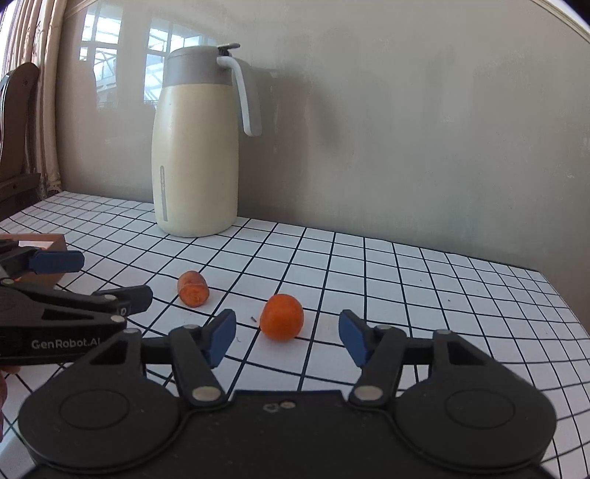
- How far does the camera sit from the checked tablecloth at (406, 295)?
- 303 millimetres
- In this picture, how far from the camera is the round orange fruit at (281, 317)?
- 216 millimetres
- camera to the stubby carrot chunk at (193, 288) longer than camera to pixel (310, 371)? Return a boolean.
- True
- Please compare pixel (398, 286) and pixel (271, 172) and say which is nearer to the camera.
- Pixel (398, 286)
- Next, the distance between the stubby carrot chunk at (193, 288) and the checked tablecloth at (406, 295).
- 236 millimetres
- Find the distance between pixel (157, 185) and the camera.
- 354 millimetres
